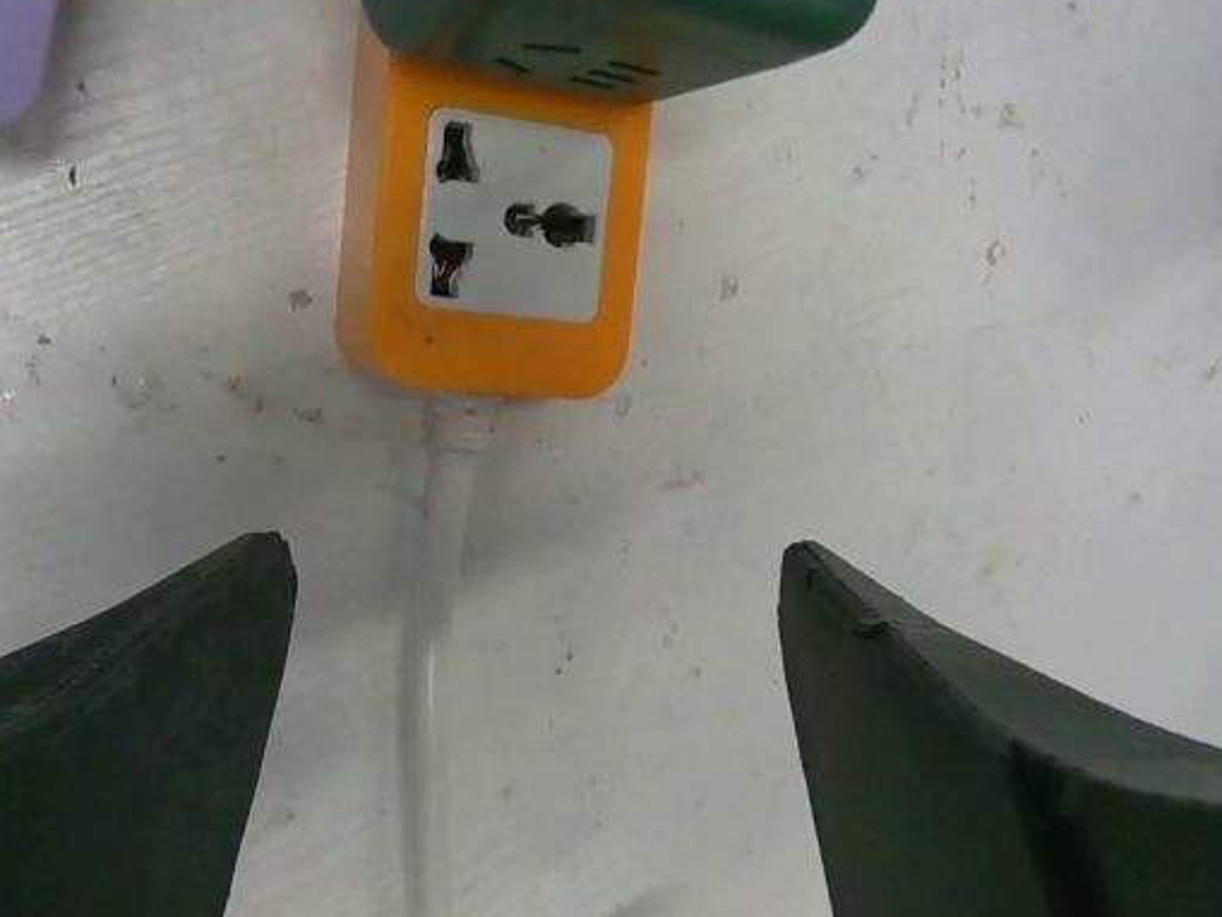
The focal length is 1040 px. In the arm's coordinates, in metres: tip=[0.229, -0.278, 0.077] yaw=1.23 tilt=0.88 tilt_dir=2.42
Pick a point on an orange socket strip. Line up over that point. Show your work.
Orange socket strip: at (500, 164)
Where the gripper would land: (410, 495)
Gap right in the image: about 0.008 m
Gap up in the image: about 0.062 m
Image right, in the arm's axes = (cos(yaw), sin(yaw)) = (cos(1.23), sin(1.23)) = (0.334, 0.942)
Image up, in the arm's axes = (-sin(yaw), cos(yaw)) = (-0.942, 0.334)
Move = gap right * image right + gap up * image up = 0.008 * (0.334, 0.942) + 0.062 * (-0.942, 0.334) = (-0.056, 0.028) m
New position = tip + move = (0.229, -0.278) + (-0.056, 0.028) = (0.173, -0.250) m
Distance to move = sqrt((-0.056)^2 + 0.028^2) = 0.063 m
Already lined up (within 0.02 m)? 0.063 >= 0.02, so no
